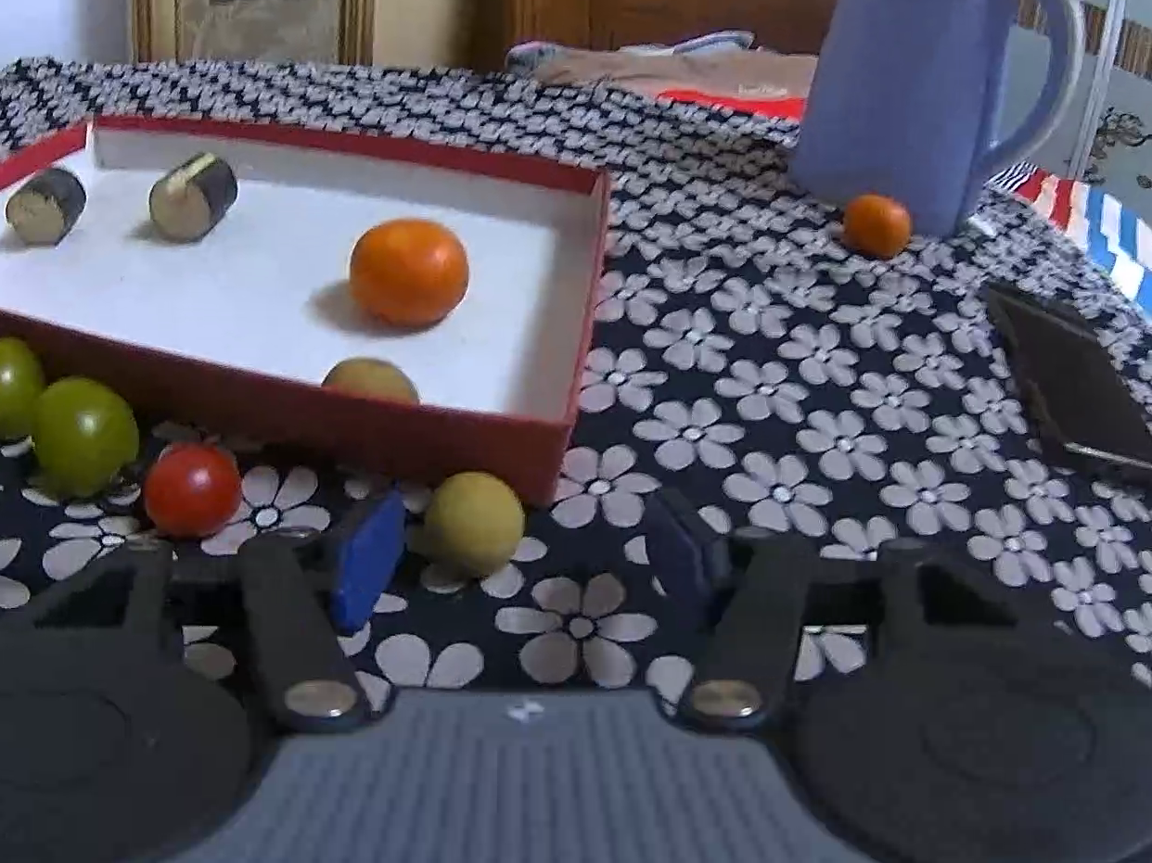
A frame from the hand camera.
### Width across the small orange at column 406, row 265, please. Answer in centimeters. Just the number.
4.5

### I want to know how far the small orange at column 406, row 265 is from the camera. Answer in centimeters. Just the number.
24.6

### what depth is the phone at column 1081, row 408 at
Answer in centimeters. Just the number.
24.6

